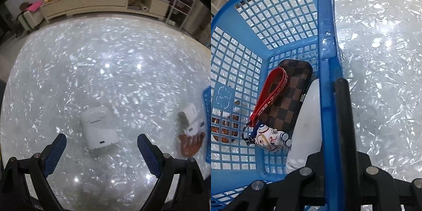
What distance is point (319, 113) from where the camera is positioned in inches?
7.25

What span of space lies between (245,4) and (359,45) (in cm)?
19.3

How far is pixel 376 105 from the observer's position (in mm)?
191

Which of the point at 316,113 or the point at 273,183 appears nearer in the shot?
the point at 273,183

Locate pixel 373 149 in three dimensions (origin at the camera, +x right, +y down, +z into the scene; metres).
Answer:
(0.068, 0.055, 0.177)

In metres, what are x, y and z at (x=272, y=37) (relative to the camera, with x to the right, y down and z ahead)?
(-0.078, -0.115, 0.243)

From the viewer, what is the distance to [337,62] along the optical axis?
81 mm

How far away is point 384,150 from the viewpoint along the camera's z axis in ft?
0.564

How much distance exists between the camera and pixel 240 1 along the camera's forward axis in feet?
0.574

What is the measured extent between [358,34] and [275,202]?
25.1 cm

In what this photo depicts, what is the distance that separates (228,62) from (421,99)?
0.280 metres

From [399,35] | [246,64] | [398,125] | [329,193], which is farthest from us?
[246,64]

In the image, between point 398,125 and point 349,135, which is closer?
point 349,135

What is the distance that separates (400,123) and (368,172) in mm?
127

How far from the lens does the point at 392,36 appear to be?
0.210 m

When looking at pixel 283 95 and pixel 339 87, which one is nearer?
pixel 339 87

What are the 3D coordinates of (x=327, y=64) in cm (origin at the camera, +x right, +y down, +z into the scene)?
(0.5, -2.1, 8.0)

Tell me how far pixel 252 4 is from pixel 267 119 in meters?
0.177

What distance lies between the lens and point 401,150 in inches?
6.45

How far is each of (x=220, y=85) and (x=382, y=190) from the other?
0.219 m

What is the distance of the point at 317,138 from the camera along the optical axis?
0.178 meters

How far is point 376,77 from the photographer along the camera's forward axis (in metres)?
0.202

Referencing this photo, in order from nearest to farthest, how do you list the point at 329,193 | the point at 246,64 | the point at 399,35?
the point at 329,193
the point at 399,35
the point at 246,64
